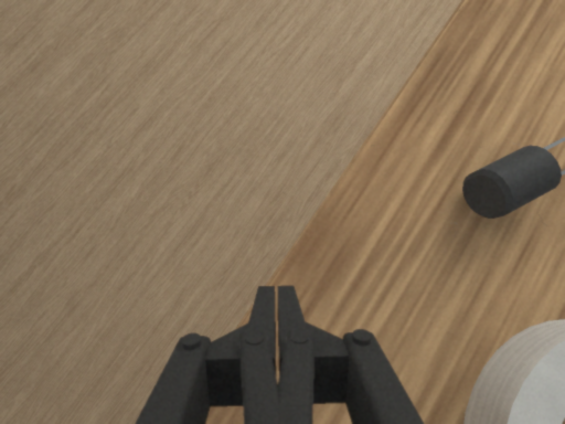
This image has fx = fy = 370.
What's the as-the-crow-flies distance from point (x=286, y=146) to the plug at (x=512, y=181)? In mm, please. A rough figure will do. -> 845 mm
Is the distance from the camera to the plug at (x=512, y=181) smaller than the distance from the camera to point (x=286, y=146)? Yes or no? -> Yes
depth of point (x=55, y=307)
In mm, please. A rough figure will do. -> 839 mm
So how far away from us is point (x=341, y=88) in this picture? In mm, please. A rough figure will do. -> 1027 mm
